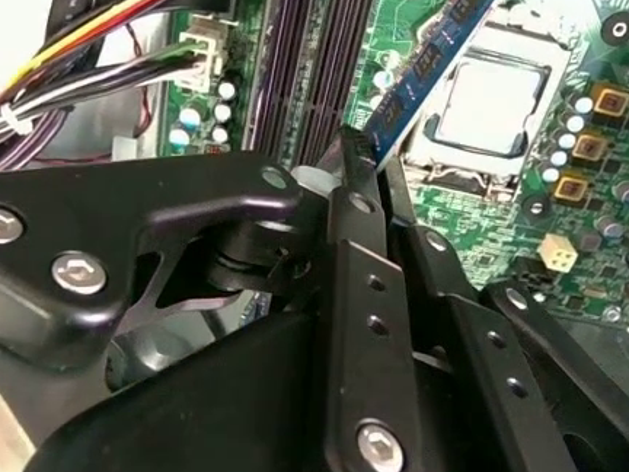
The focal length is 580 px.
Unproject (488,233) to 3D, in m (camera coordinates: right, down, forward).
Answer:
(0.074, -0.001, 0.247)

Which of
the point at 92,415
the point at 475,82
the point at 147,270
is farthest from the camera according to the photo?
the point at 475,82

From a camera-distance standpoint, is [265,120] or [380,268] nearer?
[380,268]

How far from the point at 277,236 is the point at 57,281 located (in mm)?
49

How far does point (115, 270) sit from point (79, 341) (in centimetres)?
1.1

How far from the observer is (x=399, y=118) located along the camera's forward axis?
0.524 feet

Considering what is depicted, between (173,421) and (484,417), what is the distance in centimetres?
4.3

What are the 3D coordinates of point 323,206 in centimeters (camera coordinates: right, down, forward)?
(0.2, -0.7, 12.7)

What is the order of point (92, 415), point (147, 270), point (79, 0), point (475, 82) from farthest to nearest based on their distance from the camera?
1. point (475, 82)
2. point (79, 0)
3. point (147, 270)
4. point (92, 415)

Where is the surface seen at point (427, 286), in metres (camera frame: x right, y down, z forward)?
(0.022, 0.010, 0.112)

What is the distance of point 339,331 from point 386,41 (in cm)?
15.1

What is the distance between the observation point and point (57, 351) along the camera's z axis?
0.231ft

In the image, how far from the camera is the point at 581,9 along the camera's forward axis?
0.196 m

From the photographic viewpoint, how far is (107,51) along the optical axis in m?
0.225

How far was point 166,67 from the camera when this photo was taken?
178mm

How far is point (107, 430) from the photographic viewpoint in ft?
0.204

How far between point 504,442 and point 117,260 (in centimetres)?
5.7

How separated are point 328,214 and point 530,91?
124 millimetres

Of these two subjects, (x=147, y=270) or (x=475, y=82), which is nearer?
(x=147, y=270)

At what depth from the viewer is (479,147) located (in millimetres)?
221

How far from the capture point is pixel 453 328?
0.326 feet

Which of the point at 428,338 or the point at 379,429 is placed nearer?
the point at 379,429

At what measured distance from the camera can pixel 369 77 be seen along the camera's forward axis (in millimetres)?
214
